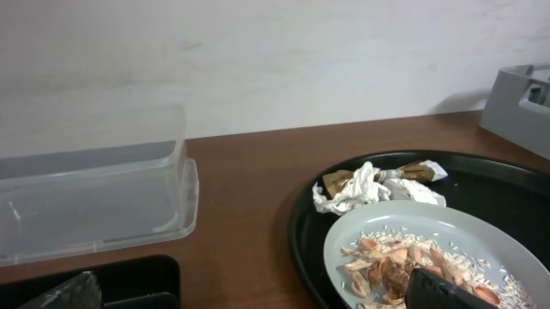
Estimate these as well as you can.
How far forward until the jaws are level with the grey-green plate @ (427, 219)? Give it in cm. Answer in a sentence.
The grey-green plate @ (427, 219) lies ahead of the gripper tips, along the gripper axis, by 22.1 centimeters.
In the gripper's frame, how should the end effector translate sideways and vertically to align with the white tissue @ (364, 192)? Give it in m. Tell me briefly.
You'd move 0.125 meters right and 0.106 meters down.
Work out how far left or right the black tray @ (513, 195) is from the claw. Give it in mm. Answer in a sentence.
The side offset from the fingertips to the black tray @ (513, 195) works out to 325 millimeters right.
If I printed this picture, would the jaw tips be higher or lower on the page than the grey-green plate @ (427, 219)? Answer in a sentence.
In the picture, the jaw tips appear lower than the grey-green plate @ (427, 219).
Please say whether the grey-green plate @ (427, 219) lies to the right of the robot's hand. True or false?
True.
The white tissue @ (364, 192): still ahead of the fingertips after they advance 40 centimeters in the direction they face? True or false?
False.
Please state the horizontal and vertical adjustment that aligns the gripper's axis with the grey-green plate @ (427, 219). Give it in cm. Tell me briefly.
It's 18.9 centimeters right and 12.4 centimeters down.
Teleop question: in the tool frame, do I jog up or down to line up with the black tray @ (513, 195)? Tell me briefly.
The gripper should go down.
